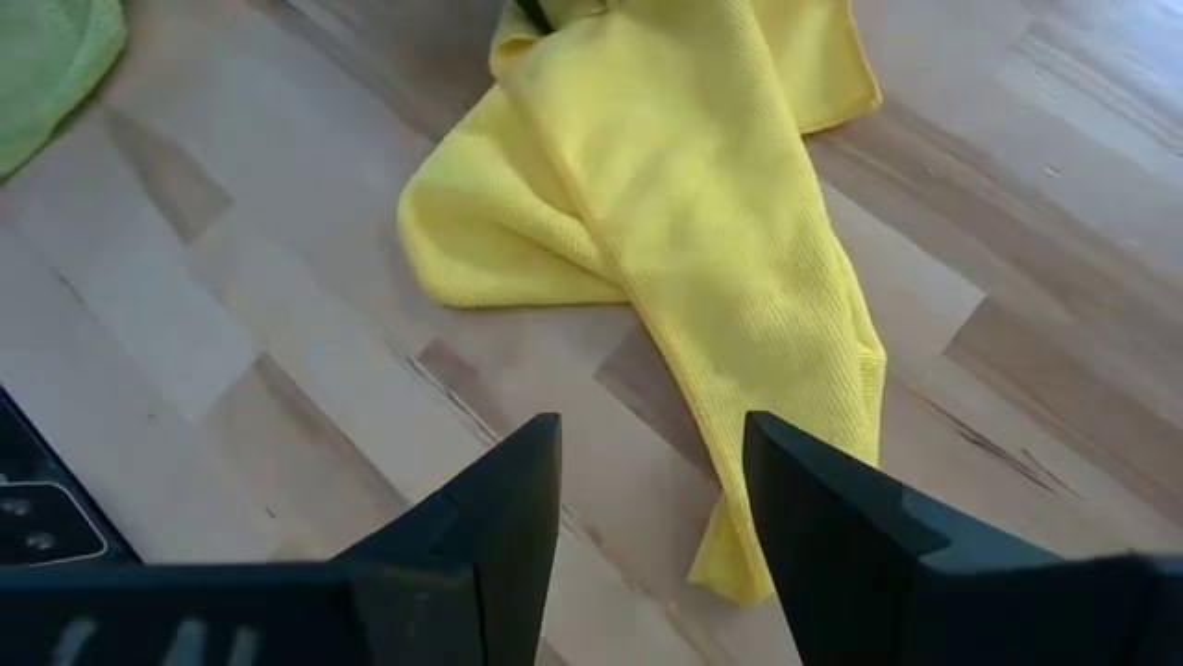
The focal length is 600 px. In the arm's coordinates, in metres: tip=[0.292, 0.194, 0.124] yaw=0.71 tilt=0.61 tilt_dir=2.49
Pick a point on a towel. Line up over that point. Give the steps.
Towel: pixel (63, 36)
Going straight down, the gripper lands at: (676, 458)
Gap right in the image ≈ -0.312 m
Gap up in the image ≈ 0.214 m
Image right, in the arm's axes = (cos(yaw), sin(yaw)) = (cos(0.71), sin(0.71)) = (0.758, 0.652)
Image up, in the arm's axes = (-sin(yaw), cos(yaw)) = (-0.652, 0.758)
Move = gap right · image right + gap up · image up = -0.312 · (0.758, 0.652) + 0.214 · (-0.652, 0.758) = (-0.376, -0.041) m
Goal = tip + move = (0.292, 0.194) + (-0.376, -0.041) = (-0.084, 0.153) m
Distance to move = √((-0.376)² + (-0.041)²) = 0.378 m
Lined up before the move (within 0.02 m)? 0.378 ≥ 0.02, so no
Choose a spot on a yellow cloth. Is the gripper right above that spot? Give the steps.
Yellow cloth: pixel (614, 187)
Going straight down, the gripper lands at: (676, 458)
Gap right in the image ≈ -0.022 m
Gap up in the image ≈ 0.108 m
Image right, in the arm's axes = (cos(yaw), sin(yaw)) = (cos(0.71), sin(0.71)) = (0.758, 0.652)
Image up, in the arm's axes = (-sin(yaw), cos(yaw)) = (-0.652, 0.758)
Move = gap right · image right + gap up · image up = -0.022 · (0.758, 0.652) + 0.108 · (-0.652, 0.758) = (-0.087, 0.068) m
Goal = tip + move = (0.292, 0.194) + (-0.087, 0.068) = (0.205, 0.262) m
Distance to move = √((-0.087)² + 0.068²) = 0.110 m
Lined up (within 0.02 m)? 0.110 ≥ 0.02, so no
